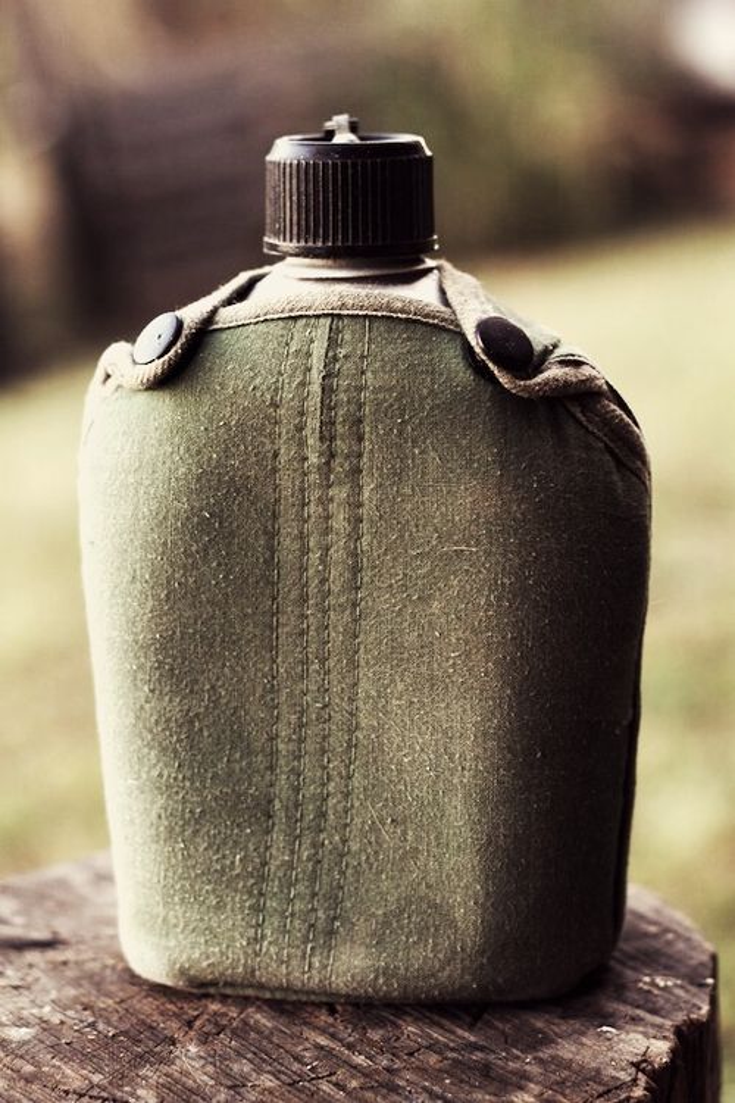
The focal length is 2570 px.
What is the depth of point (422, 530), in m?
0.633
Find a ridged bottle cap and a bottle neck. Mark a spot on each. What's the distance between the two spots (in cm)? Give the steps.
Ridged bottle cap: at (349, 194), depth ≈ 63.7 cm
Bottle neck: at (357, 274), depth ≈ 64.7 cm
Gap in the image plane ≈ 1.9 cm
Depth gap = 64.7 − 63.7 = 1.0 cm
Straight-line distance = √(gap in the image plane² + depth gap²) = √(1.9² + 1.0²) = 2.1 cm
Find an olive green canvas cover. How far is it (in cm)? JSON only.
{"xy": [362, 647], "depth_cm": 64.4}
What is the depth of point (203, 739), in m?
0.661
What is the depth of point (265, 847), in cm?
66.9
